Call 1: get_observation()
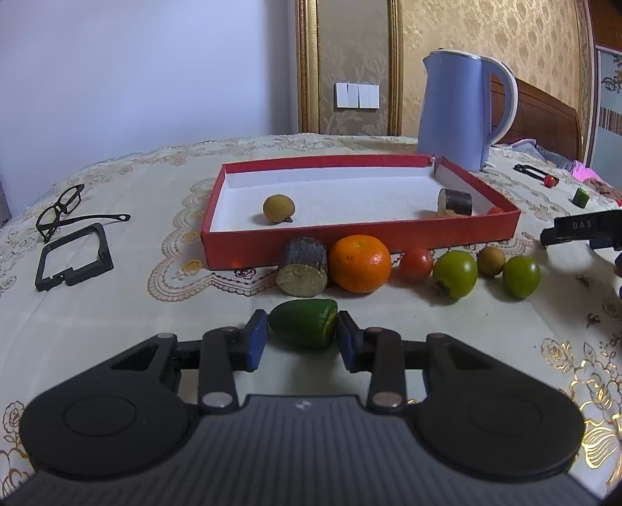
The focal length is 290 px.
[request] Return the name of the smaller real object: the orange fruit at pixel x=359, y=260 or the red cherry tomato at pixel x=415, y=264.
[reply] The red cherry tomato.
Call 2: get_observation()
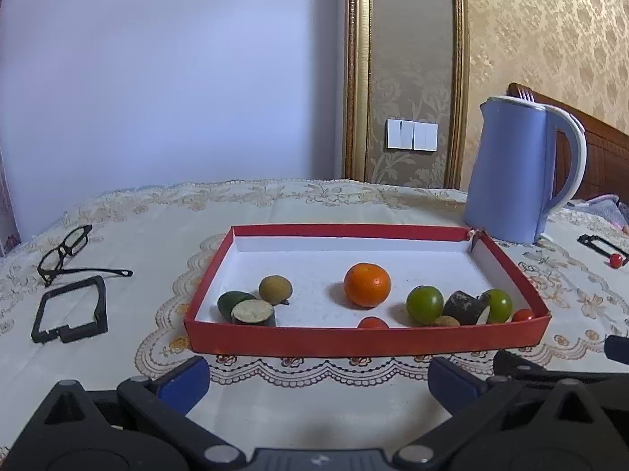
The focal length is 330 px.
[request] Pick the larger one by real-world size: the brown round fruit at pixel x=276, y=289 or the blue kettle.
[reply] The blue kettle.
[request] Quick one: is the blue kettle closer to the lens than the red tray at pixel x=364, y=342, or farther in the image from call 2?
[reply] Farther.
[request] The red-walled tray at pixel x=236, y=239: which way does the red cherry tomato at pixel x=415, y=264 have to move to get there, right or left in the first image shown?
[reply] Left.
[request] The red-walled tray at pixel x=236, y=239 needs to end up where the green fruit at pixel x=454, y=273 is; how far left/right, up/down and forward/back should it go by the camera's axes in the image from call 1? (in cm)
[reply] Right 15.0 centimetres, down 2.3 centimetres, back 2.9 centimetres.
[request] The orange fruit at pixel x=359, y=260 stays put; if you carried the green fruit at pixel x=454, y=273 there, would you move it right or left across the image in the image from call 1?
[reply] Left.
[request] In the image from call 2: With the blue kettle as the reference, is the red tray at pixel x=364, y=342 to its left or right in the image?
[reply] Left.
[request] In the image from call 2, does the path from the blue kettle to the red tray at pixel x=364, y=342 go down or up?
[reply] Down.
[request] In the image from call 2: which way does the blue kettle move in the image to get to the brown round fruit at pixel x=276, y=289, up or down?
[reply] Down.
